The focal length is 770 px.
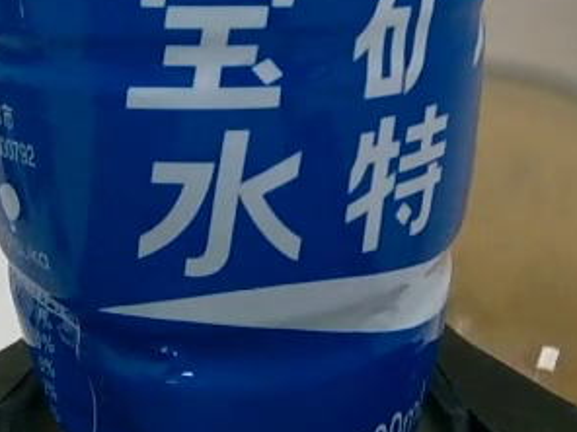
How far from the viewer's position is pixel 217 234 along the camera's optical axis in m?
0.070

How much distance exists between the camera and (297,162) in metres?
0.069

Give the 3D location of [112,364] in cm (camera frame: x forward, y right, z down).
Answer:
(7.7, -1.8, 1.5)

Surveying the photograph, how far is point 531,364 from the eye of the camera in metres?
0.468

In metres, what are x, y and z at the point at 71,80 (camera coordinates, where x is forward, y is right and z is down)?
(0.066, -0.019, -0.012)

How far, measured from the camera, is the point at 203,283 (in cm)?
7.2

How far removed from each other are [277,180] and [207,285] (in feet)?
0.040

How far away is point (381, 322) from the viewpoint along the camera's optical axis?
3.16 inches

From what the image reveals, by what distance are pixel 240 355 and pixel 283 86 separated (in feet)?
0.087

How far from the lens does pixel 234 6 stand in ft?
0.206

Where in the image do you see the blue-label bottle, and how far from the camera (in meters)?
(217, 168), 0.068 meters

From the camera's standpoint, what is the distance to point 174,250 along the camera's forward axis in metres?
0.070

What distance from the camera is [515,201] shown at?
488 mm

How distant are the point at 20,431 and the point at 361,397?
1.48 inches

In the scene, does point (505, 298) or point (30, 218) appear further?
point (505, 298)

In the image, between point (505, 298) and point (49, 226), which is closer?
point (49, 226)
